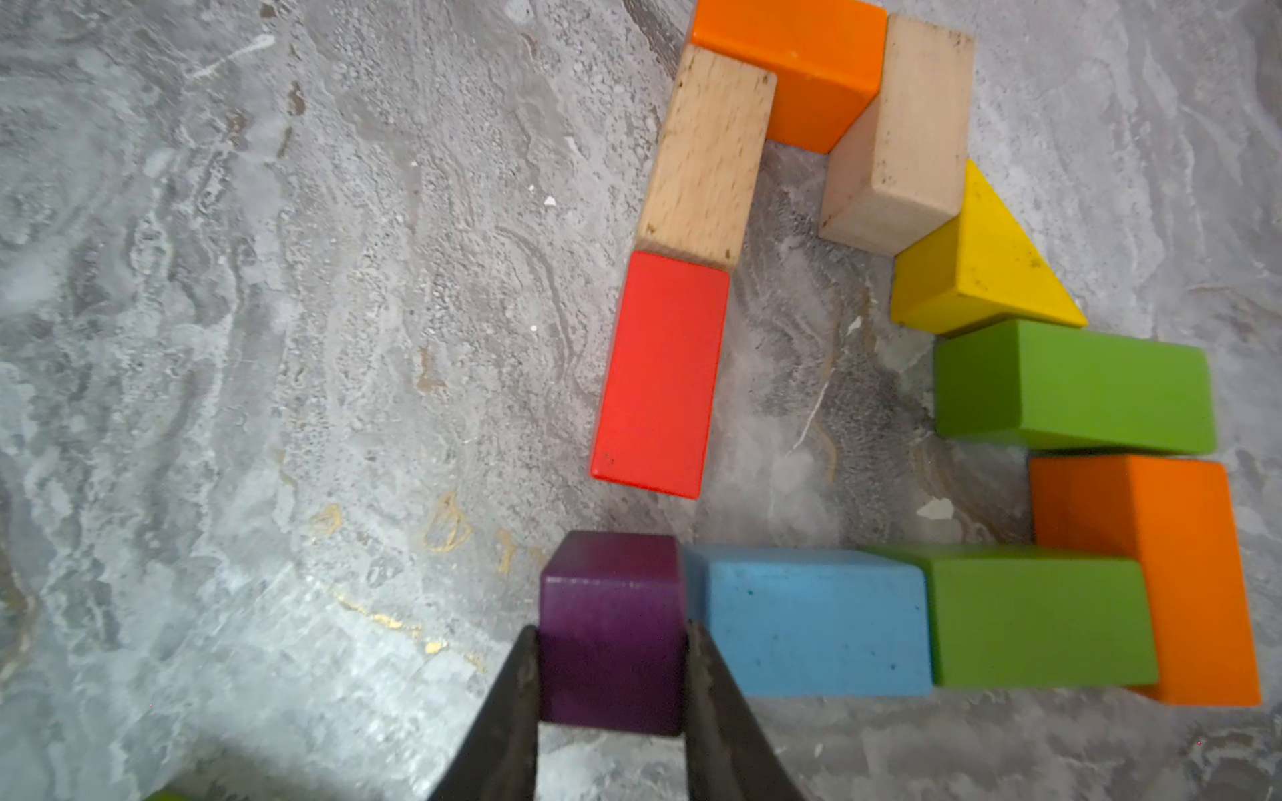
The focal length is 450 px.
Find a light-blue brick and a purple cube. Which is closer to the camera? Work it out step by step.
Light-blue brick: at (816, 621), depth ≈ 11.0 cm
Purple cube: at (611, 588), depth ≈ 8.7 cm
Compare the depths: 8.7 < 11.0
Closer: purple cube
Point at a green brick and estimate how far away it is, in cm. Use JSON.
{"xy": [1048, 388], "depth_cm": 12.4}
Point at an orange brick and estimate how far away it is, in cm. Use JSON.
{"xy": [1142, 507], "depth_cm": 12.1}
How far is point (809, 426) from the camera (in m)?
0.146
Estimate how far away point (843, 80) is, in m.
0.135
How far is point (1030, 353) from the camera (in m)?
0.125
